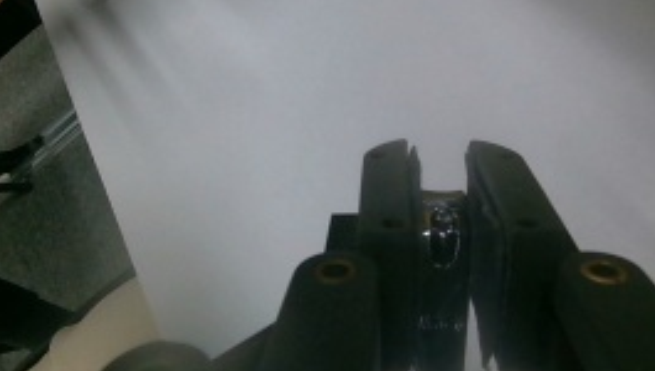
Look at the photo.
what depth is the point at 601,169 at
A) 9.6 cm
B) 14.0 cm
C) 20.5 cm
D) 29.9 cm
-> C
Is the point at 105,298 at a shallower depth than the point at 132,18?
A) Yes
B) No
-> B
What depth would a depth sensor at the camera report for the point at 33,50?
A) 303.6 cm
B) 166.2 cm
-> B
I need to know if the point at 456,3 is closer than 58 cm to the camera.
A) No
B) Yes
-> B
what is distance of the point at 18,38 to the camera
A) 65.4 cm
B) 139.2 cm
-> B
